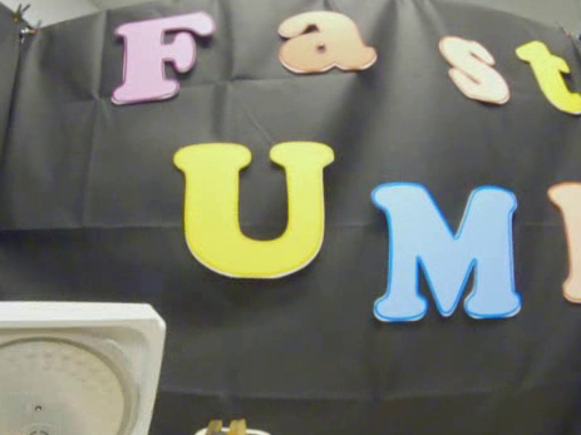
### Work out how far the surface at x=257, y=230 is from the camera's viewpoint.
0.876 meters.

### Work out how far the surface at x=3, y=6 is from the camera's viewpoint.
0.980 meters.

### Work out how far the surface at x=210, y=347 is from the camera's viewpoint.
0.803 meters.

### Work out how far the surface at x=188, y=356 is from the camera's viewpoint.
0.796 meters.

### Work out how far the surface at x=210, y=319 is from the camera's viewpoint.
0.819 meters.

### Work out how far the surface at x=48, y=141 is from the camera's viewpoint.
0.947 meters.

